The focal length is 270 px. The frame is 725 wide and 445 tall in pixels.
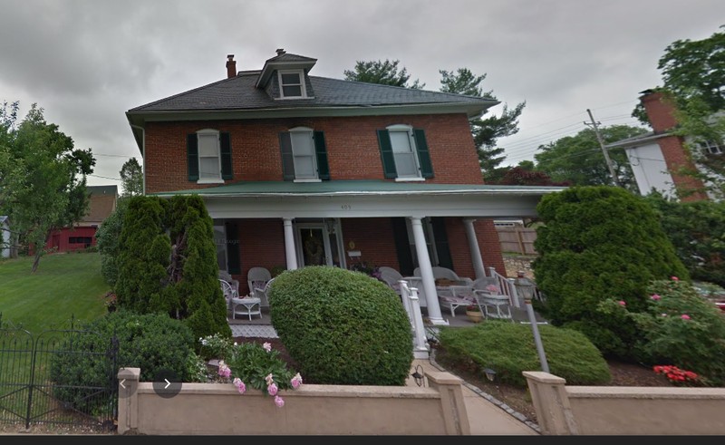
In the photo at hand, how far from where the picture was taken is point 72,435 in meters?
3.22

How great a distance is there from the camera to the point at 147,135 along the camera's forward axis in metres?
9.71

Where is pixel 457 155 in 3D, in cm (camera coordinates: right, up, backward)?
(385, 272, -1108)

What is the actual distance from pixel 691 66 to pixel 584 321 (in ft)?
80.2

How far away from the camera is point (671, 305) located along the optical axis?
4.54 m

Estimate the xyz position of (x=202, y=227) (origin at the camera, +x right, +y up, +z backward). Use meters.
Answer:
(-3.28, -0.11, -5.60)

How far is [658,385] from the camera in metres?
4.32

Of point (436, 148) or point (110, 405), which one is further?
point (436, 148)

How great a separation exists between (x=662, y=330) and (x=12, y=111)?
16360 millimetres

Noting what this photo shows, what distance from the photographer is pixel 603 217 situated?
605 centimetres

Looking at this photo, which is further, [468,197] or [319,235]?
[319,235]

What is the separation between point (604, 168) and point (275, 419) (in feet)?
144

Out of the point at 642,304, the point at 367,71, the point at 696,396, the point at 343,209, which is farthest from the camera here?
the point at 367,71

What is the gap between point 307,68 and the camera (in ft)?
37.5

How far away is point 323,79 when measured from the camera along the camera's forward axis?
1352cm

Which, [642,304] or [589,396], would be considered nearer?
[589,396]

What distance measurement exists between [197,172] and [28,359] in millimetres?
6322

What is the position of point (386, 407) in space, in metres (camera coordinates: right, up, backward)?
(0.29, -2.24, -3.30)

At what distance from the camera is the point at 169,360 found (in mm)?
3762

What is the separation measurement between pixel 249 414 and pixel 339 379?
1138 mm

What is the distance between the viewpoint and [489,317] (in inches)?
298

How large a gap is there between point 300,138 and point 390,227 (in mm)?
4944

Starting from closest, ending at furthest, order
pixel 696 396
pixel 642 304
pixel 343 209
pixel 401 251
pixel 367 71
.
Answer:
pixel 696 396
pixel 642 304
pixel 343 209
pixel 401 251
pixel 367 71
